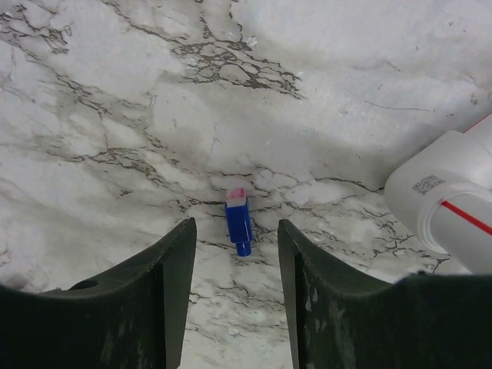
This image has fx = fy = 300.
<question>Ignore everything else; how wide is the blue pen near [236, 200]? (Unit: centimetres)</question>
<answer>1.3 centimetres.</answer>
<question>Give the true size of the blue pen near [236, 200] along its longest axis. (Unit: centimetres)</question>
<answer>4.1 centimetres.</answer>
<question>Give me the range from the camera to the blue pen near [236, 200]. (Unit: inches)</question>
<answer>6.5 inches.</answer>
